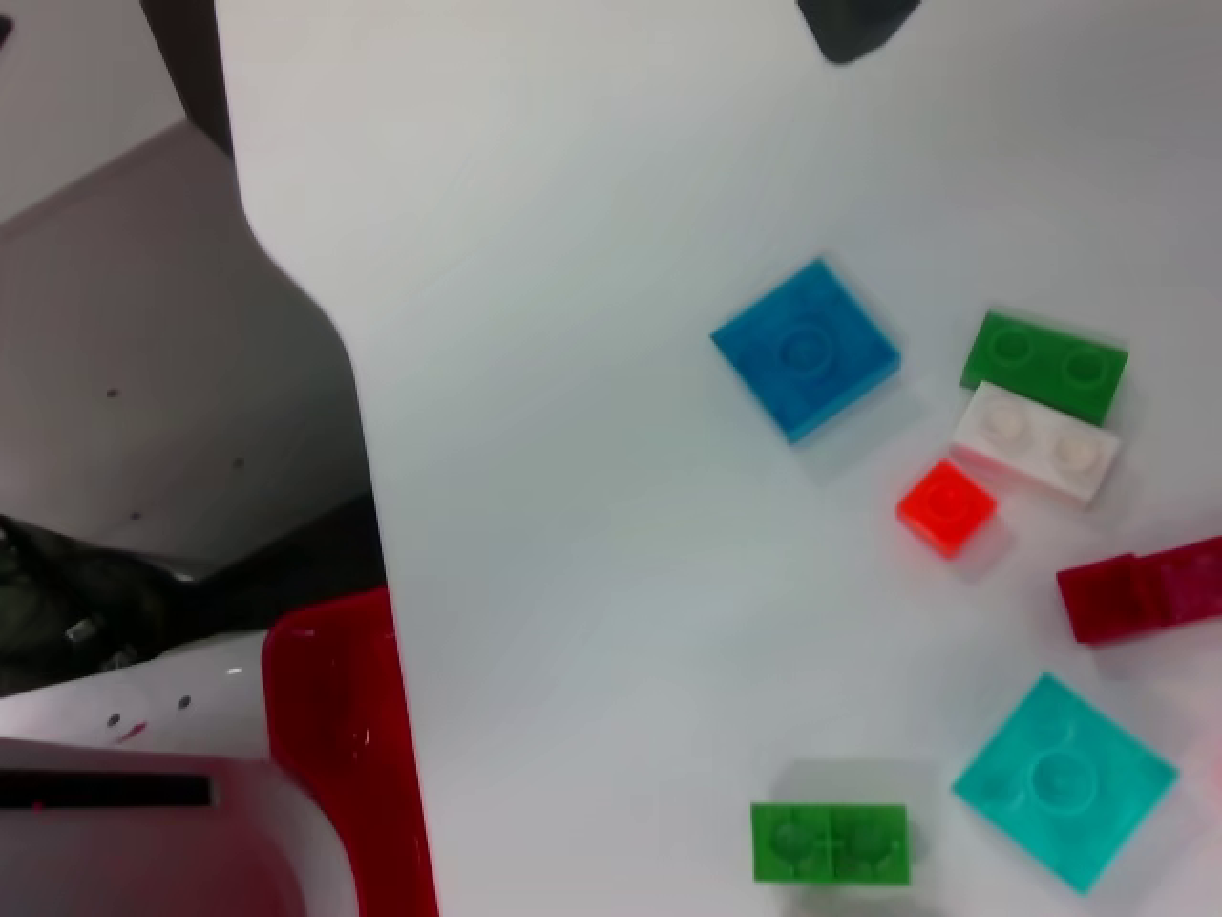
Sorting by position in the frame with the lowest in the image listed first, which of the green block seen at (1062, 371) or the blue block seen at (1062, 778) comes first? the blue block
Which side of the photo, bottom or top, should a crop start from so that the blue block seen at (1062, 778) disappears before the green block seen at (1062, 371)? bottom
